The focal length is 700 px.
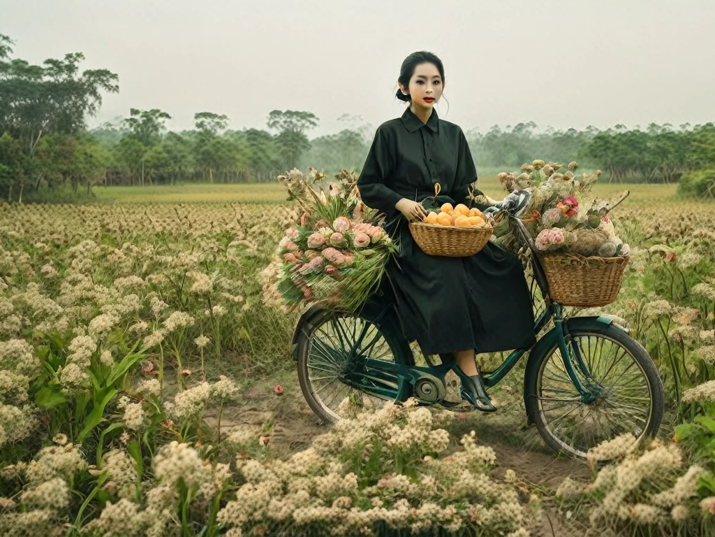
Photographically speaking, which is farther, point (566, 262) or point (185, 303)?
point (185, 303)

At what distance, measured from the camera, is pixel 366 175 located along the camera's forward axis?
3.62 metres

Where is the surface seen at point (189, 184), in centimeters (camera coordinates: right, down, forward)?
(-567, -285, 2416)

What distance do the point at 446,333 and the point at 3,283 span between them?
123 inches

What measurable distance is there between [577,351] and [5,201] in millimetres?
13546

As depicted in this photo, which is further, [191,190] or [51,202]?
[191,190]

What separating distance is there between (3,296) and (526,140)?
1557 centimetres

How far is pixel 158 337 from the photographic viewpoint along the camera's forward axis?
3694 millimetres

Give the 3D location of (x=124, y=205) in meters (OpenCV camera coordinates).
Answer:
(-4.69, -1.26, 14.48)

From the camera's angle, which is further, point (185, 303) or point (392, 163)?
point (185, 303)

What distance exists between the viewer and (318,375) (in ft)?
13.8

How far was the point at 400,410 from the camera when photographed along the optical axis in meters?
3.02

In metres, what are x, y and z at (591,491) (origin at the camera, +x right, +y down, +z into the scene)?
(0.94, 0.90, 2.79)

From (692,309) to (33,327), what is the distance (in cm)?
383

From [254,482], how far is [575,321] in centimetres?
164

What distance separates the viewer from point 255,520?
262 centimetres

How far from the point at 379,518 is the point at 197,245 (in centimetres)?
471

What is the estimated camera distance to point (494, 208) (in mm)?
3212

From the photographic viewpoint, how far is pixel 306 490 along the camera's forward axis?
259cm

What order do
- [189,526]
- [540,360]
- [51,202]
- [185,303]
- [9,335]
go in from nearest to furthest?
[189,526] → [540,360] → [9,335] → [185,303] → [51,202]

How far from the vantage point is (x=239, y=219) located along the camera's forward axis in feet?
29.6

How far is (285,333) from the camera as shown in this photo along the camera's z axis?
5.57 m

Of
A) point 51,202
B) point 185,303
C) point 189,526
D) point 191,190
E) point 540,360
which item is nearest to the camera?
point 189,526
